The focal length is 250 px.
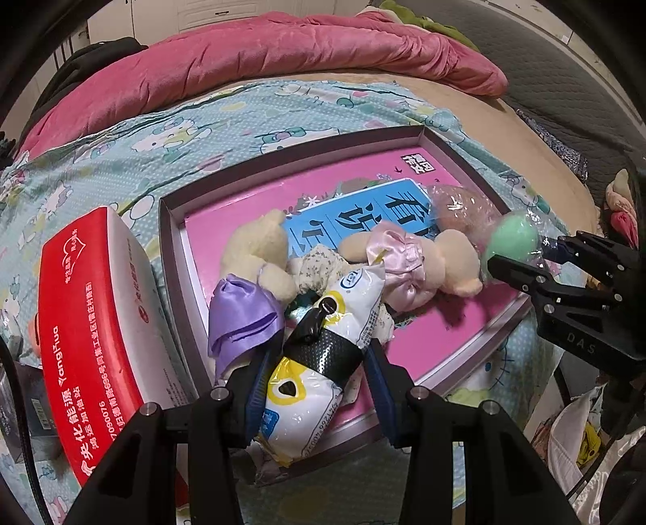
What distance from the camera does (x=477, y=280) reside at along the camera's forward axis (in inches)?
5.82

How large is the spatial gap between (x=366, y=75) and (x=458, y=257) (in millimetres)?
533

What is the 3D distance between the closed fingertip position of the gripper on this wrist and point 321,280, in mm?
38

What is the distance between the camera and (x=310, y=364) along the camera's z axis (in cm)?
9.9

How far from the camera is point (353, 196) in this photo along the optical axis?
8.46 inches

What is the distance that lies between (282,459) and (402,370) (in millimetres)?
63

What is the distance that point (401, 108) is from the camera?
1.031 ft

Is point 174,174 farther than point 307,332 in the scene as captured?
Yes

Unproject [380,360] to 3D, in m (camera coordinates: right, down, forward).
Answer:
(0.025, 0.033, 0.098)

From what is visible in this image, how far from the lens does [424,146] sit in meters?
0.25

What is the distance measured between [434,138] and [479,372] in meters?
0.25

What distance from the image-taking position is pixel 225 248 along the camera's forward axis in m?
0.14

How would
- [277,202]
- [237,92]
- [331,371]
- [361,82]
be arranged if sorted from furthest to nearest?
[361,82] → [237,92] → [277,202] → [331,371]

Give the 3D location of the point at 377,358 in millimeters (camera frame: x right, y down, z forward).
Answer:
(24, 32, 100)

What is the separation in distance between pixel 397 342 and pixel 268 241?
109mm

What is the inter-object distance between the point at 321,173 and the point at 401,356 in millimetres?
179

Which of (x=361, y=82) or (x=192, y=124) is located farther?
(x=361, y=82)

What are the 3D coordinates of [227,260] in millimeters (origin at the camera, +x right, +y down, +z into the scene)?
(-52, -12, 132)

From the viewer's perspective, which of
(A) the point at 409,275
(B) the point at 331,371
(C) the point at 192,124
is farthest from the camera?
(C) the point at 192,124

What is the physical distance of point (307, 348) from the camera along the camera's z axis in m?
0.10

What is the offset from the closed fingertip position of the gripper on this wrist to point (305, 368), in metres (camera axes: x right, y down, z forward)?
(-0.006, 0.001, -0.032)

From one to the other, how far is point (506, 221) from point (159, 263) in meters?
0.28

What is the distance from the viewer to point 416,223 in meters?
0.21

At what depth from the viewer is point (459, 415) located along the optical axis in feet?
0.22

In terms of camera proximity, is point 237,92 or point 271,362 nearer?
point 271,362

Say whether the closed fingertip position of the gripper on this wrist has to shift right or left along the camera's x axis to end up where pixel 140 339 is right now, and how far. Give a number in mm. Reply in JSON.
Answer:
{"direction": "left", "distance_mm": 89}

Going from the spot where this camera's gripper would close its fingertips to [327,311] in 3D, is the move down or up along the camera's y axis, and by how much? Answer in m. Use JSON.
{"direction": "up", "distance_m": 0.022}
